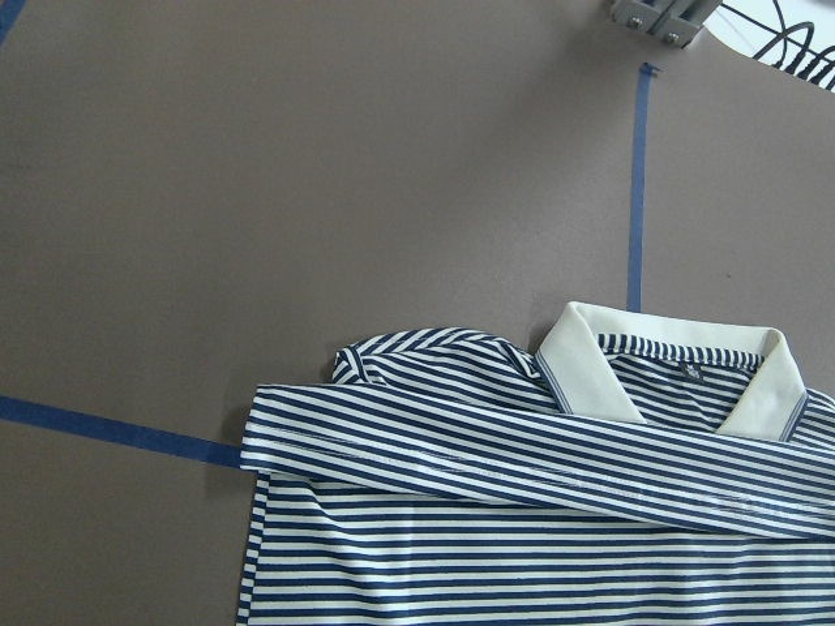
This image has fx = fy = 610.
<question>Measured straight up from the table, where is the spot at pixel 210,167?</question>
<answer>It's 0 mm up.</answer>
